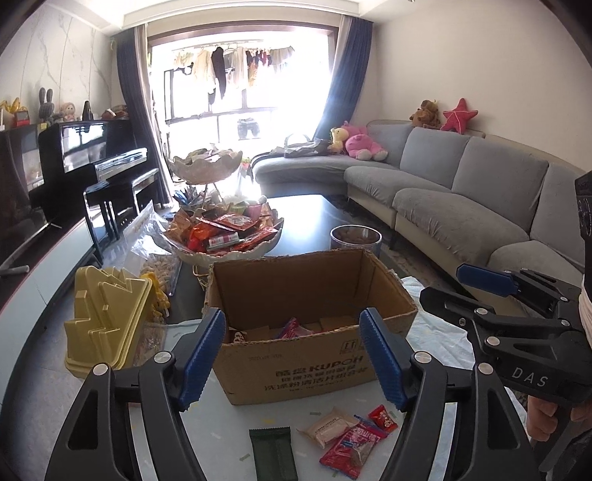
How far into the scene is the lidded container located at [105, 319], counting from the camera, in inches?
8.7in
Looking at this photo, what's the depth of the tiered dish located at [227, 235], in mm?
483mm
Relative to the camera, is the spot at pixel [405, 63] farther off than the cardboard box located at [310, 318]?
Yes
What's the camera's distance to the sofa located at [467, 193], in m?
1.251m
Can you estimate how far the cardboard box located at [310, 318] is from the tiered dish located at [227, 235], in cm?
24.4cm
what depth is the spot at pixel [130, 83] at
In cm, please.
161.8cm
